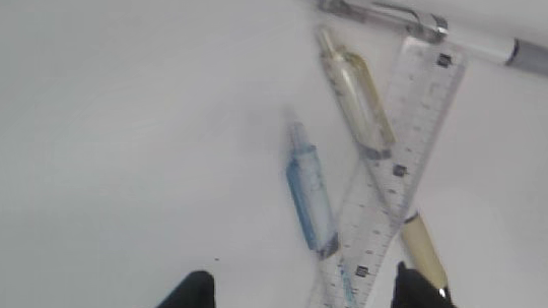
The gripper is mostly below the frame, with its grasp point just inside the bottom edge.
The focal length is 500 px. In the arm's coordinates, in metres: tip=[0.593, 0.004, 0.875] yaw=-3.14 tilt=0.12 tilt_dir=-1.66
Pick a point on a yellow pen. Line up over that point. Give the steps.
Yellow pen: pixel (358, 100)
Going straight down, the gripper lands at: (298, 187)
Gap right in the image ~ 0.026 m
Gap up in the image ~ 0.039 m
Image right, in the arm's axes = (cos(yaw), sin(yaw)) = (cos(-3.14), sin(-3.14)) = (-1.000, -0.002)
Image up, in the arm's axes = (-sin(yaw), cos(yaw)) = (0.002, -1.000)
Move = gap right * image right + gap up * image up = 0.026 * (-1.000, -0.002) + 0.039 * (0.002, -1.000) = (-0.026, -0.039) m
Goal = tip + move = (0.593, 0.004) + (-0.026, -0.039) = (0.567, -0.035) m
Distance to move = sqrt((-0.026)**2 + (-0.039)**2) = 0.047 m
Lined up to begin with (within 0.02 m)? 0.047 >= 0.02, so no
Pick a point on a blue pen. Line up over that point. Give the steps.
Blue pen: pixel (312, 197)
Going straight down, the gripper lands at: (298, 187)
Gap right in the image ~ 0.007 m
Gap up in the image ~ -0.005 m
Image right, in the arm's axes = (cos(yaw), sin(yaw)) = (cos(-3.14), sin(-3.14)) = (-1.000, -0.002)
Image up, in the arm's axes = (-sin(yaw), cos(yaw)) = (0.002, -1.000)
Move = gap right * image right + gap up * image up = 0.007 * (-1.000, -0.002) + (-0.005) * (0.002, -1.000) = (-0.007, 0.005) m
Goal = tip + move = (0.593, 0.004) + (-0.007, 0.005) = (0.586, 0.009) m
Distance to move = sqrt((-0.007)**2 + 0.005**2) = 0.009 m
Lined up to begin with (within 0.02 m)? 0.009 < 0.02, so yes
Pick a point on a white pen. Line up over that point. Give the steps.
White pen: pixel (458, 35)
Going straight down, the gripper lands at: (298, 187)
Gap right in the image ~ 0.067 m
Gap up in the image ~ 0.066 m
Image right, in the arm's axes = (cos(yaw), sin(yaw)) = (cos(-3.14), sin(-3.14)) = (-1.000, -0.002)
Image up, in the arm's axes = (-sin(yaw), cos(yaw)) = (0.002, -1.000)
Move = gap right * image right + gap up * image up = 0.067 * (-1.000, -0.002) + 0.066 * (0.002, -1.000) = (-0.067, -0.066) m
Goal = tip + move = (0.593, 0.004) + (-0.067, -0.066) = (0.526, -0.062) m
Distance to move = sqrt((-0.067)**2 + (-0.066)**2) = 0.094 m
Lined up to begin with (within 0.02 m)? 0.094 >= 0.02, so no
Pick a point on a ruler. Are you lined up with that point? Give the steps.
Ruler: pixel (386, 211)
Going straight down, the gripper lands at: (298, 187)
Gap right in the image ~ 0.041 m
Gap up in the image ~ -0.013 m
Image right, in the arm's axes = (cos(yaw), sin(yaw)) = (cos(-3.14), sin(-3.14)) = (-1.000, -0.002)
Image up, in the arm's axes = (-sin(yaw), cos(yaw)) = (0.002, -1.000)
Move = gap right * image right + gap up * image up = 0.041 * (-1.000, -0.002) + (-0.013) * (0.002, -1.000) = (-0.041, 0.013) m
Goal = tip + move = (0.593, 0.004) + (-0.041, 0.013) = (0.552, 0.017) m
Distance to move = sqrt((-0.041)**2 + 0.013**2) = 0.043 m
Lined up (within 0.02 m)? 0.043 >= 0.02, so no
